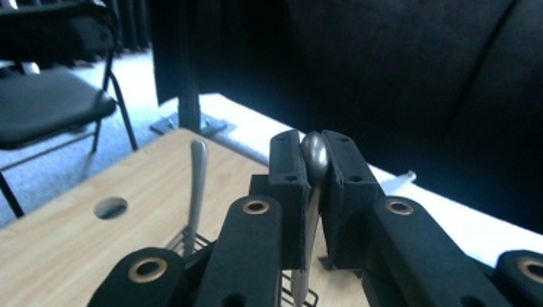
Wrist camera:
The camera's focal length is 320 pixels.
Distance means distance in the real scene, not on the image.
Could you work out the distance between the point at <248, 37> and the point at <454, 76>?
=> The segment joining the point at <248, 37> and the point at <454, 76> has a length of 0.89 meters.
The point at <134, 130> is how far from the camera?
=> In this image, the depth of the point at <134, 130> is roughly 1.70 meters.
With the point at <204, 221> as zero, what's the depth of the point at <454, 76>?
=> Along the optical axis, the point at <454, 76> is offset behind the point at <204, 221> by 0.54 meters.
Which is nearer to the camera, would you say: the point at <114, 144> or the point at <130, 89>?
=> Of the point at <114, 144> and the point at <130, 89>, the one in front from the camera's view is the point at <114, 144>.
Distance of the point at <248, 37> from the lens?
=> In this image, the depth of the point at <248, 37> is roughly 1.47 meters.
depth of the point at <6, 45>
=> Relative to the camera, the point at <6, 45> sits at a depth of 0.81 meters.
